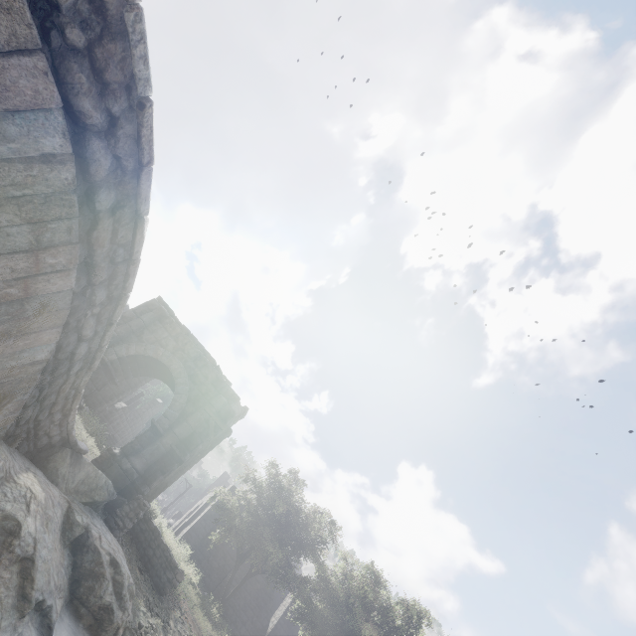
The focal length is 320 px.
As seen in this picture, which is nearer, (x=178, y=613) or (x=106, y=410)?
(x=178, y=613)

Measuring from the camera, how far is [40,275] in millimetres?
3500

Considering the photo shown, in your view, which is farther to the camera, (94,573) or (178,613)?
(178,613)

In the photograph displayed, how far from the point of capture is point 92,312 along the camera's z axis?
4691mm

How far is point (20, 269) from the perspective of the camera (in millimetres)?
3275

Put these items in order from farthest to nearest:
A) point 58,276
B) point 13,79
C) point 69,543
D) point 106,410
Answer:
point 106,410
point 69,543
point 58,276
point 13,79

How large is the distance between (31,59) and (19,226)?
4.82ft

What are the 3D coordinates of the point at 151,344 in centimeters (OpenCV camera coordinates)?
(-813, 129, 1552)

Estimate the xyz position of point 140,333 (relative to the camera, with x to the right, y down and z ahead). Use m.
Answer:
(-8.71, 0.76, 15.62)

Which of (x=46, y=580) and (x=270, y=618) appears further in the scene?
(x=270, y=618)

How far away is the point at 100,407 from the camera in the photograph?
23031 millimetres

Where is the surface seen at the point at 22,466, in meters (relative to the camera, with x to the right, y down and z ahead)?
(-5.52, 2.78, 5.94)

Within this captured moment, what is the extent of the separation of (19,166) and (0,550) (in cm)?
573

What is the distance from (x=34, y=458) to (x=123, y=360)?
27.6 feet

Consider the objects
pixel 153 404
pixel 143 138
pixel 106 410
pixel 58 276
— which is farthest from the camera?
pixel 153 404

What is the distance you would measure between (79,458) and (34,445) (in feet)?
4.96

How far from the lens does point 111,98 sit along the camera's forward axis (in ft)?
8.80

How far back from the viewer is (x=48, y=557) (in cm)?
566

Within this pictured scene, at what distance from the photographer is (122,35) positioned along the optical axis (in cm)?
240

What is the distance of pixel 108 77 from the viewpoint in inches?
100

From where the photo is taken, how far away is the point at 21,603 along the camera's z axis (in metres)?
4.98

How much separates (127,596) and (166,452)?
6276 mm

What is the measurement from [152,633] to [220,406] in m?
7.59
